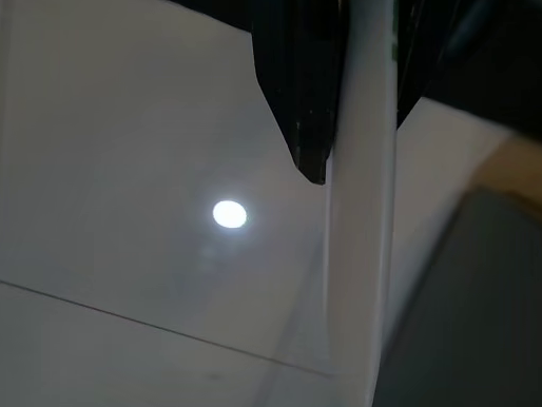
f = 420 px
- What is the distance between the camera and the surface at x=337, y=64? (Unit: cm) Answer in a sentence.
- The scene depth at the surface at x=337, y=64 is 7.1 centimeters.
- Straight-line distance, the surface at x=436, y=212 to the surface at x=425, y=7? (Unit: cm) Answer in a sentence.
- The surface at x=436, y=212 and the surface at x=425, y=7 are 52.5 centimeters apart.
- how far the surface at x=364, y=110 from the surface at x=378, y=230
(Unit: cm) Answer in a sentence.
- The vector from the surface at x=364, y=110 to the surface at x=378, y=230 has a length of 2.1 centimeters.
